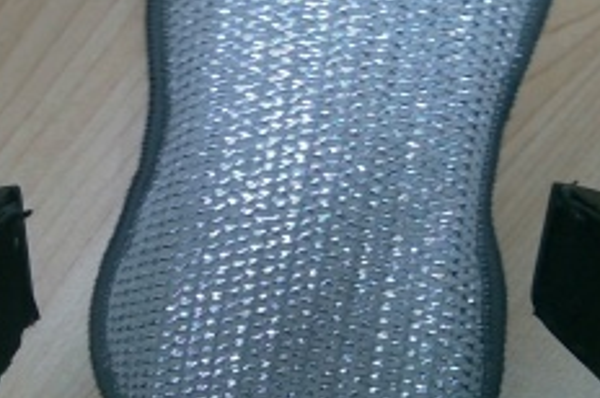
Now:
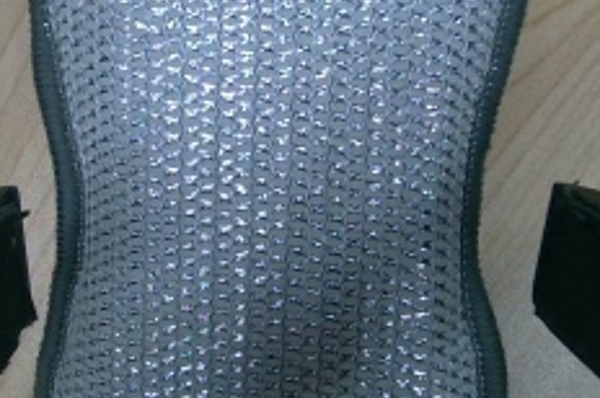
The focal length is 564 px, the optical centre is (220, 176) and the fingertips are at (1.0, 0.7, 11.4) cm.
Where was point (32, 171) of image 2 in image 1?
[123, 101]
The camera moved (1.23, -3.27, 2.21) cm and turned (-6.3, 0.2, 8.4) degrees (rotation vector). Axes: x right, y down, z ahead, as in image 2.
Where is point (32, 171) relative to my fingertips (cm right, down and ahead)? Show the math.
In image 1: (123, 101)
Lens distortion: small
Without the rotation = (123, 101) rotated by (6.3, -0.2, -8.4) degrees = (104, 52)
Parallax in y = 52 - 171 = -119 px
Pixels from centre = 52 - 176 = -124 px
Depth = (focal length · move down - pixels from centre · move ahead) / parallax = (564 · (-3.27) - (-124) · 2.21) / (-119) = (-1844.28 - (-274.04)) / (-119) = -1570.24 / (-119) = 13.2 cm
Right of the camera = (x - centre x) · depth / focal length = (32 - 220) · 13.2 / 564 = -4.4 cm
Down from the camera = (y - centre y) · depth / focal length = (171 - 176) · 13.2 / 564 = -0.1 cm
Offset = (right, down, depth) - fingertips = (-4.4, -0.1, 13.2) - (1.0, 0.7, 11.4) = (-5.4, -0.8, 1.8) cm
Would closing now pinch that exact spot? no
